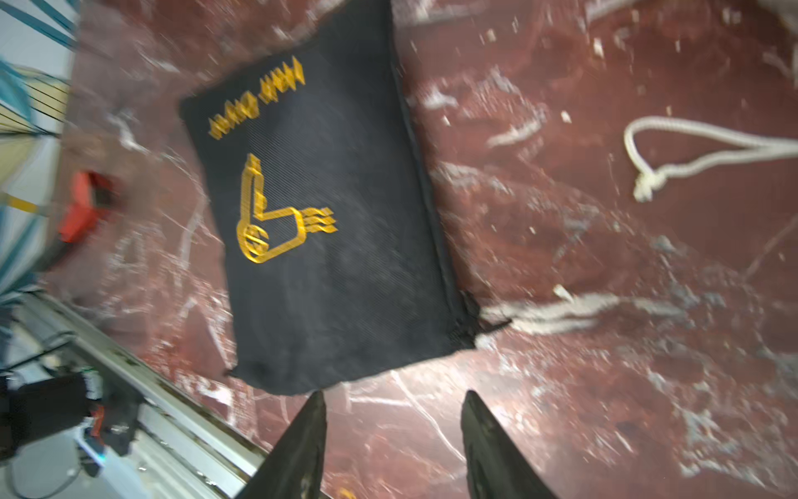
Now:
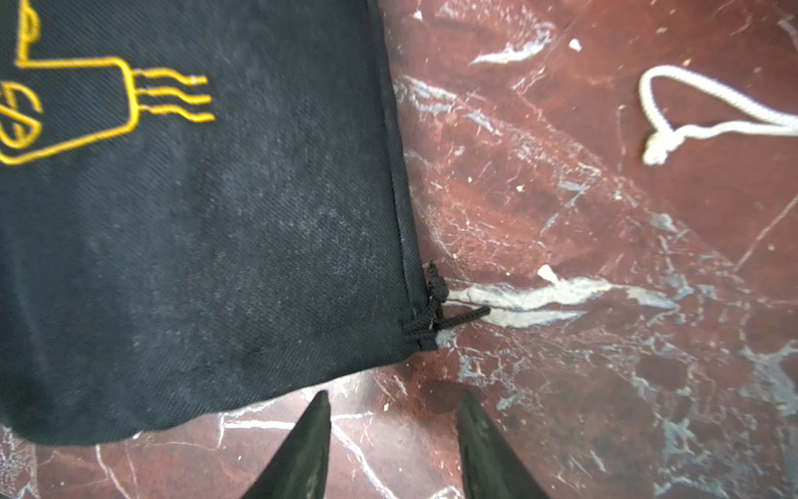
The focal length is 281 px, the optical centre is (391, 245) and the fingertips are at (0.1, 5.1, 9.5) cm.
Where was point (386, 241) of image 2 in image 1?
[432, 281]
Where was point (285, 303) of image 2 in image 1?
[377, 321]
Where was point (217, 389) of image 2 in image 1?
[347, 369]
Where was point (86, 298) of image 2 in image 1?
[287, 322]
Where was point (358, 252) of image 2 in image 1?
[416, 289]
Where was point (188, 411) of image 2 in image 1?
[333, 379]
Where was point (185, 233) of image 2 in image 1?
[326, 287]
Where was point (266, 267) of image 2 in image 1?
[366, 302]
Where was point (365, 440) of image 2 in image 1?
[437, 413]
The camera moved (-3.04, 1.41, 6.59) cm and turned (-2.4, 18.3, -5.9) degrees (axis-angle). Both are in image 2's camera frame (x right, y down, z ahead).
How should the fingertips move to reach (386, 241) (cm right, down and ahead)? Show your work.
Match in image 1: (432, 281)
Lens distortion: small
Without the rotation = (432, 281) rotated by (2.4, -18.3, 5.9) degrees = (338, 269)
Shift in x = 338 − 386 = -48 px
Pixels from centre = 338 − 391 = -53 px
Depth = (focal length × move right − pixels from centre × move ahead) / shift = (281 × (-3.04) − (-53) × 6.59) / (-48) = (-854.24 − (-349.27)) / (-48) = -504.97 / (-48) = 10.5 cm
Right of the camera = (x − centre x) × depth / focal length = (386 − 391) × 10.5 / 281 = -0.2 cm
Down from the camera = (y − centre y) × depth / focal length = (241 − 245) × 10.5 / 281 = -0.1 cm
From the fingertips = (right, down, depth) − fingertips = (-0.2, -0.1, 10.5) − (0.1, 5.1, 9.5) = (-0.3, -5.2, 1.0) cm
Would closing now pinch that exact spot? no
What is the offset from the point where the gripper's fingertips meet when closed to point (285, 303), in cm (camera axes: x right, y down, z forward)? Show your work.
Match in image 1: (377, 321)
Lens distortion: small, but non-square pixels can throw off triangulation
Depth ≈ 9.8 cm
Right of the camera = (x − centre x) × depth / focal length = (285 − 391) × 9.8 / 281 = -3.7 cm
Down from the camera = (y − centre y) × depth / focal length = (303 − 245) × 9.8 / 281 = 2.0 cm
From the fingertips = (right, down, depth) − fingertips = (-3.7, 2.0, 9.8) − (0.1, 5.1, 9.5) = (-3.8, -3.1, 0.3) cm
Would closing now pinch that exact spot? no
